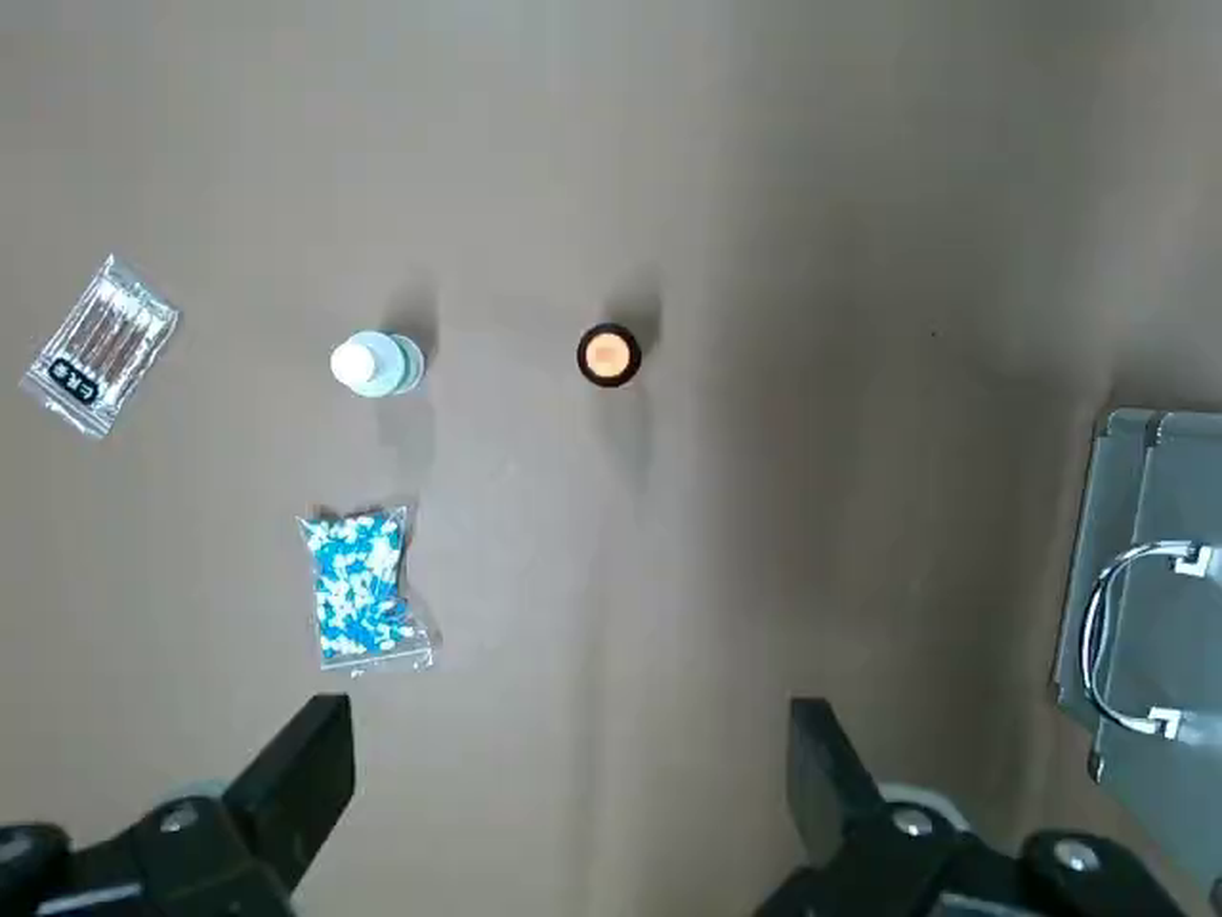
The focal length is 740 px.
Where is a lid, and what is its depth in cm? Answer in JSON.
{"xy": [1146, 631], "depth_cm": 45.1}
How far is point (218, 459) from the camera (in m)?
0.60
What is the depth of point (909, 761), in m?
0.62
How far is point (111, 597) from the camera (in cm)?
61.9
